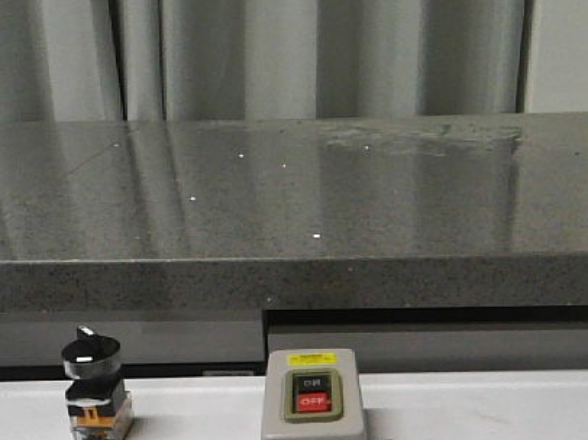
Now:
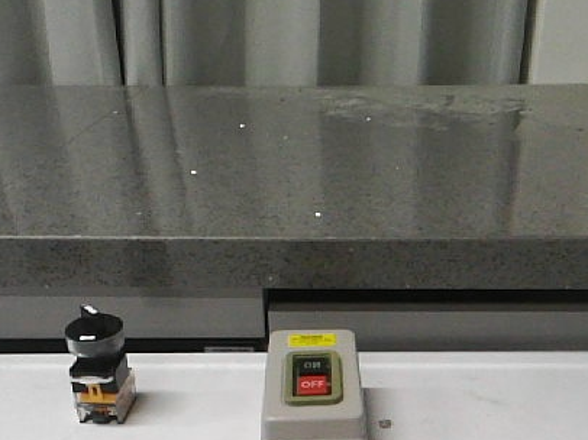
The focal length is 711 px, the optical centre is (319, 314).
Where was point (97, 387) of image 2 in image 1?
[94, 409]
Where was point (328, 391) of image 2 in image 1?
[328, 408]
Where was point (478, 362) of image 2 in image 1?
[481, 382]
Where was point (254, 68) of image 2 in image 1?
[253, 103]
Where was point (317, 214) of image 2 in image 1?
[316, 236]
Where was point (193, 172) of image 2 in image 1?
[192, 199]
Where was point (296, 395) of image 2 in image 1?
[295, 412]
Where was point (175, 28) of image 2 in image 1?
[176, 64]
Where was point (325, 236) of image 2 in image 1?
[324, 256]
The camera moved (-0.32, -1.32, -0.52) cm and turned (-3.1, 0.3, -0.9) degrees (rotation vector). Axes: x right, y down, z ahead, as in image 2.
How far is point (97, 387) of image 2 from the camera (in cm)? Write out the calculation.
In image 1: (94, 409)
Lens distortion: small
With the camera's turn undone = (94, 409) rotated by (3.1, -0.3, 0.9) degrees = (90, 367)
Parallax in y = 367 - 387 = -20 px
Pixels from centre = 367 - 314 = 53 px
Depth = (focal length * move down - pixels from centre * move ahead) / parallax = (711 * (-1.32) - 53 * (-0.52)) / (-20) = (-938.52 - (-27.56)) / (-20) = -910.96 / (-20) = 45.5 cm
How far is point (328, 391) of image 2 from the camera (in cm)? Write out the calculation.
In image 1: (328, 408)
Lens distortion: small
With the camera's turn undone = (328, 408) rotated by (3.1, -0.3, 0.9) degrees = (323, 369)
Parallax in y = 369 - 391 = -22 px
Pixels from centre = 369 - 314 = 55 px
Depth = (focal length * move down - pixels from centre * move ahead) / parallax = (711 * (-1.32) - 55 * (-0.52)) / (-22) = (-938.52 - (-28.6)) / (-22) = -909.92 / (-22) = 41.4 cm
